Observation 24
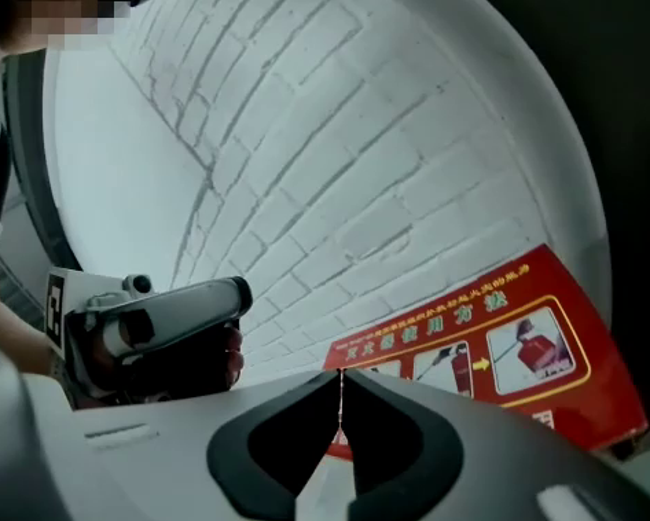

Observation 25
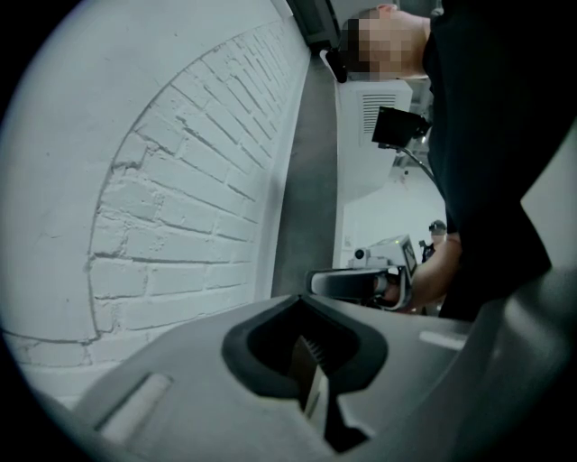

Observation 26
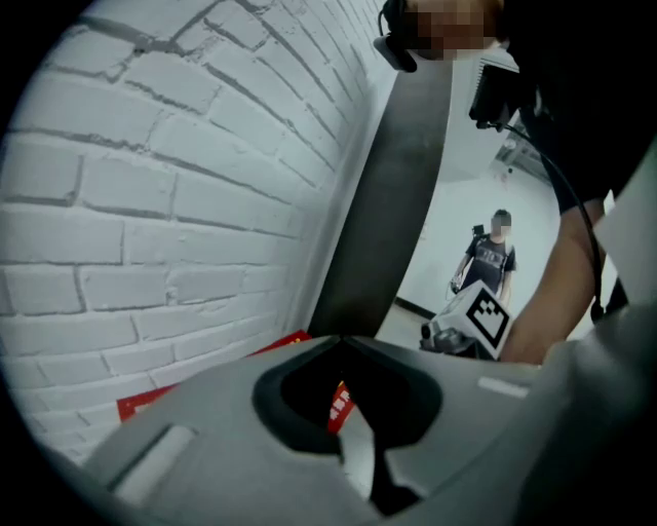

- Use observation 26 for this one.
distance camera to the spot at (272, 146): 20.6 cm
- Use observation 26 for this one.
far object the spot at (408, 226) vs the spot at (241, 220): the spot at (408, 226)
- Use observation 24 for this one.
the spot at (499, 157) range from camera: 19.2 cm
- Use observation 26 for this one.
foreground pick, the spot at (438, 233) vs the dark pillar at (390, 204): the dark pillar at (390, 204)
